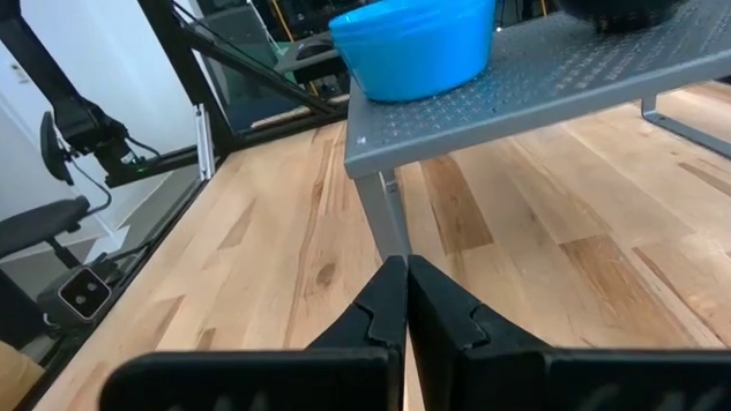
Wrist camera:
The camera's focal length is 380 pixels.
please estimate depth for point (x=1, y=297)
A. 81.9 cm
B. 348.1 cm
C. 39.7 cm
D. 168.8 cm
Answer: D.
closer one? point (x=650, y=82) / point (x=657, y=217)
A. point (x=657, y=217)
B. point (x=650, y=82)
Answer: B.
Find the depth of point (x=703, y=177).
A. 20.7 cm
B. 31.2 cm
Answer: B.
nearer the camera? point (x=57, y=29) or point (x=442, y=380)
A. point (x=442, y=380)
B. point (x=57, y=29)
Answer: A.
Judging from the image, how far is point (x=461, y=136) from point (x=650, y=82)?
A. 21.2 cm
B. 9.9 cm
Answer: B.
